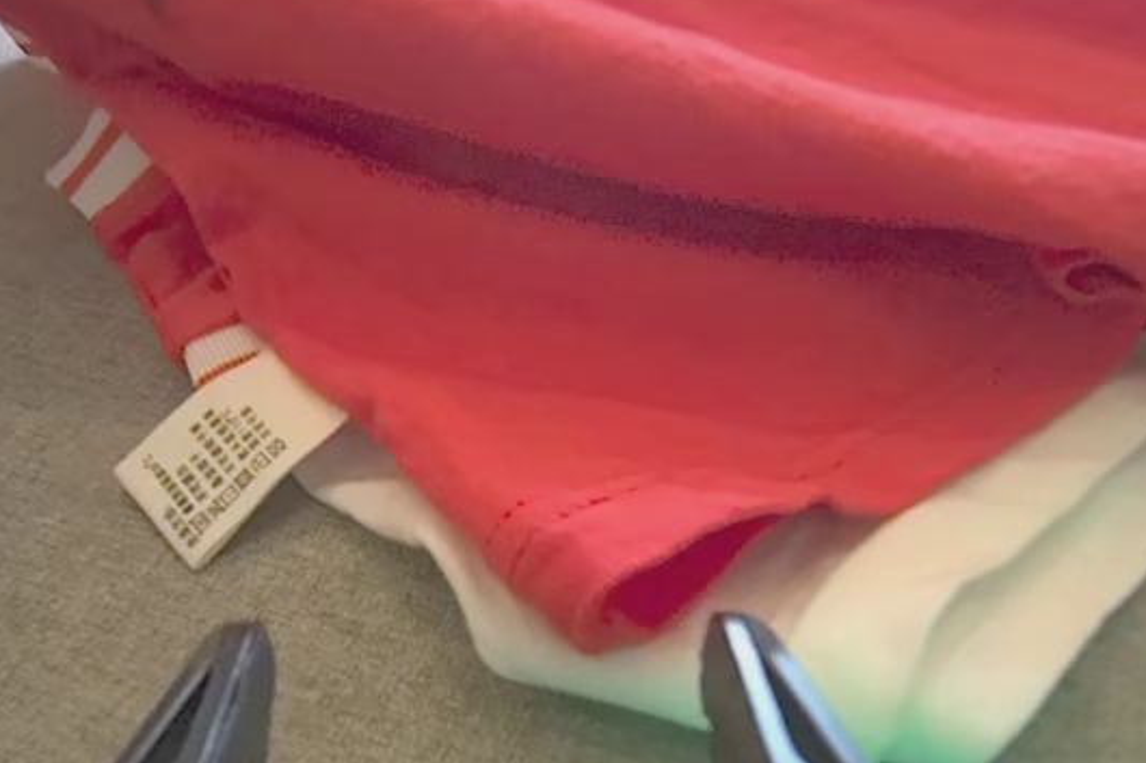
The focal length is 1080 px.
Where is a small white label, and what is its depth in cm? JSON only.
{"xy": [249, 424], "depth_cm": 17.3}
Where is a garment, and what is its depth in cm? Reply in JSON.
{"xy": [710, 161], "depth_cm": 16.5}
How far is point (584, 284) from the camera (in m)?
0.18
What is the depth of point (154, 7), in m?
0.19
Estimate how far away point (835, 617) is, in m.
0.13
